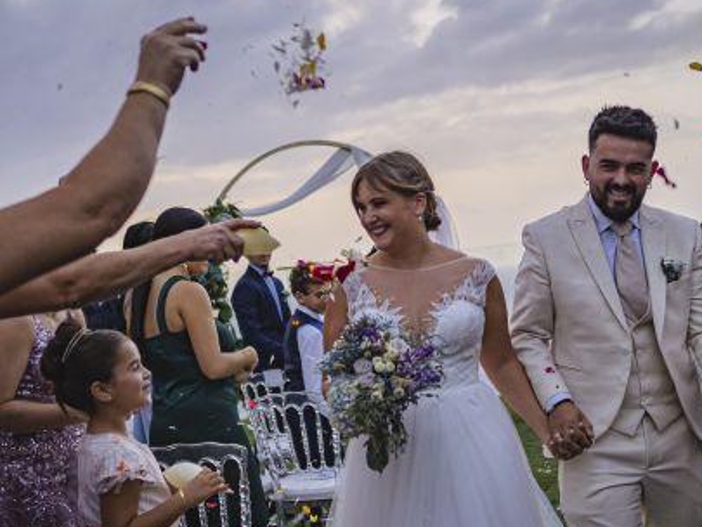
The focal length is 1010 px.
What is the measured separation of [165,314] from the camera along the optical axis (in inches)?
202

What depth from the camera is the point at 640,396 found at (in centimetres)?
406

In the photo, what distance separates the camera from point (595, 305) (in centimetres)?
410

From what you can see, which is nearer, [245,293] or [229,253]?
[229,253]

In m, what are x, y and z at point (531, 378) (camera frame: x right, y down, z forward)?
(0.74, 0.47, 4.11)

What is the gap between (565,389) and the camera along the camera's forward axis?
13.2 feet

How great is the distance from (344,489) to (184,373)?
1.44m

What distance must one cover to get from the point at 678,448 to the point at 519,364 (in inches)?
28.9

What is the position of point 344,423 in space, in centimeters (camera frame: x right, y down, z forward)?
(-2, 59, 372)

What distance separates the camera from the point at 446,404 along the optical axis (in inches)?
157

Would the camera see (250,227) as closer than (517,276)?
Yes

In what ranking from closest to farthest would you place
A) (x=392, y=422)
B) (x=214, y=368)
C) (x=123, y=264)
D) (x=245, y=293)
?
1. (x=123, y=264)
2. (x=392, y=422)
3. (x=214, y=368)
4. (x=245, y=293)

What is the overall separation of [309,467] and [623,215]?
11.2 feet

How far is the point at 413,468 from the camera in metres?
3.90

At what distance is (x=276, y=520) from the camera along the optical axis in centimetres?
565

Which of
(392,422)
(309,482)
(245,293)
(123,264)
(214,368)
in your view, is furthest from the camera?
(245,293)

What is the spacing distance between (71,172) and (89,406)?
213cm

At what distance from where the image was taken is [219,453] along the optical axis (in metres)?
4.64

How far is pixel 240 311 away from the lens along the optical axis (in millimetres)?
8950

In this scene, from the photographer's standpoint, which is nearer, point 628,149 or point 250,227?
point 250,227

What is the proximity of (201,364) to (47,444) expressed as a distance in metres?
1.16

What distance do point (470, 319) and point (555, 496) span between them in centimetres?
473

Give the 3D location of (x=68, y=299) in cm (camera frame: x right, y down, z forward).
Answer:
(-68, 9, 248)
